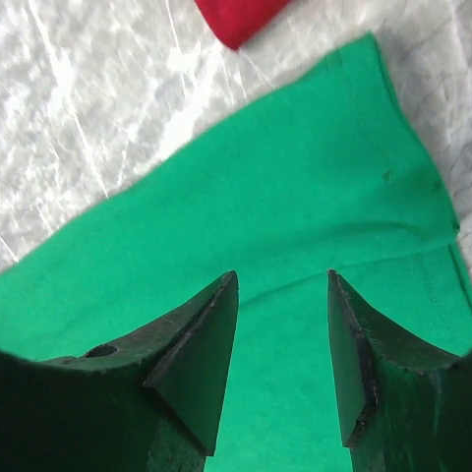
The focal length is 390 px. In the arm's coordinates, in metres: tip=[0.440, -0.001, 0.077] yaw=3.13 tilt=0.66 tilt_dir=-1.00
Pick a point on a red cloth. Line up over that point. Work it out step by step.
Red cloth: pixel (235, 20)
Going straight down, the gripper lands at: (331, 234)
Error right in the image ≈ -0.041 m
Error up in the image ≈ 0.100 m
Image right, in the arm's axes = (cos(yaw), sin(yaw)) = (cos(3.13), sin(3.13)) = (-1.000, 0.012)
Image up, in the arm's axes = (-sin(yaw), cos(yaw)) = (-0.012, -1.000)
Move = error right · image right + error up · image up = -0.041 · (-1.000, 0.012) + 0.100 · (-0.012, -1.000) = (0.040, -0.100) m
Goal = tip + move = (0.440, -0.001) + (0.040, -0.100) = (0.480, -0.101) m
Distance to move = √(0.040² + (-0.100)²) = 0.108 m
Lined up already (within 0.02 m)? 0.108 ≥ 0.02, so no
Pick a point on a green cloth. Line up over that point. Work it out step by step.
Green cloth: pixel (317, 181)
Going straight down, the gripper lands at: (331, 234)
Error right in the image ≈ -0.008 m
Error up in the image ≈ 0.028 m
Image right, in the arm's axes = (cos(yaw), sin(yaw)) = (cos(3.13), sin(3.13)) = (-1.000, 0.012)
Image up, in the arm's axes = (-sin(yaw), cos(yaw)) = (-0.012, -1.000)
Move = error right · image right + error up · image up = -0.008 · (-1.000, 0.012) + 0.028 · (-0.012, -1.000) = (0.008, -0.028) m
Goal = tip + move = (0.440, -0.001) + (0.008, -0.028) = (0.448, -0.029) m
Distance to move = √(0.008² + (-0.028)²) = 0.029 m
Lined up already (within 0.02 m)? 0.029 ≥ 0.02, so no
